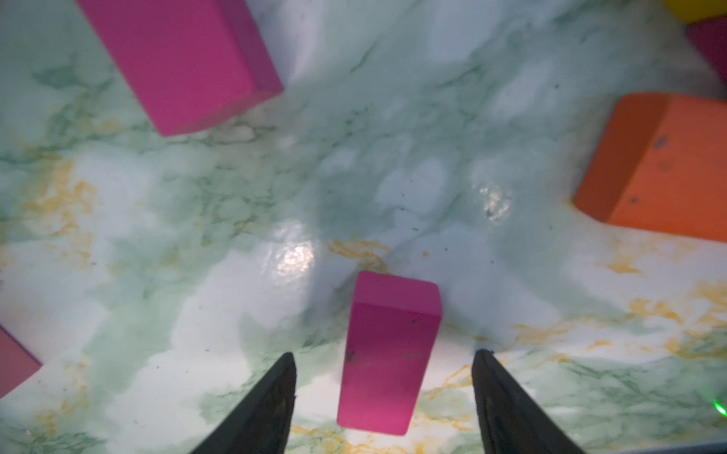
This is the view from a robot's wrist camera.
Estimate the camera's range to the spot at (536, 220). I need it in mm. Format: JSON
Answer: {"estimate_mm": 82}
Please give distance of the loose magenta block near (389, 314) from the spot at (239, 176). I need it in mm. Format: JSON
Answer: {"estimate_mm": 62}
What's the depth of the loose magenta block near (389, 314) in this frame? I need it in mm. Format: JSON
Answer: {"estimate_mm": 78}
